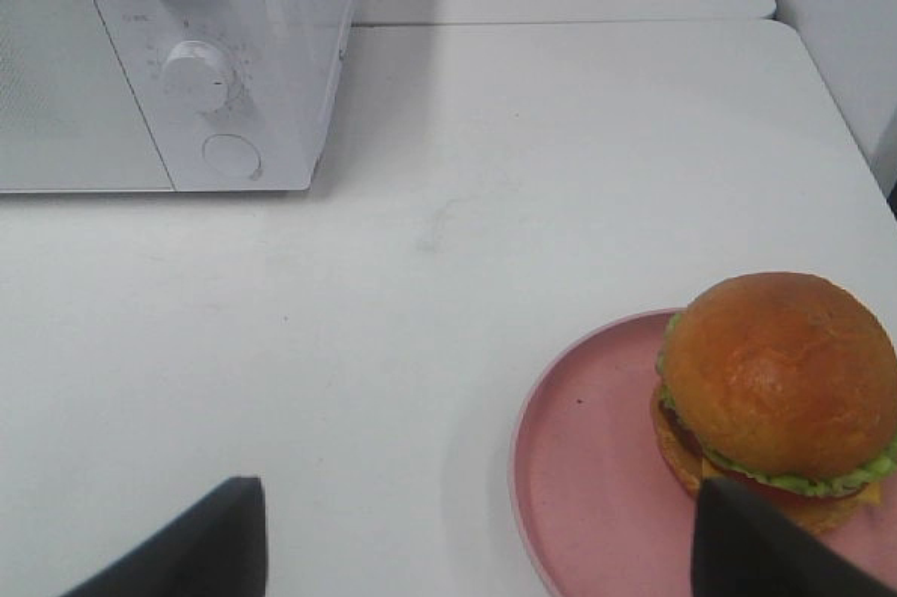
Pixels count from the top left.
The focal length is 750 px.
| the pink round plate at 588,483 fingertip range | 26.0 cm |
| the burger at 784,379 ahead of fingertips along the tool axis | 16.0 cm |
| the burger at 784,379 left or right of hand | Right |
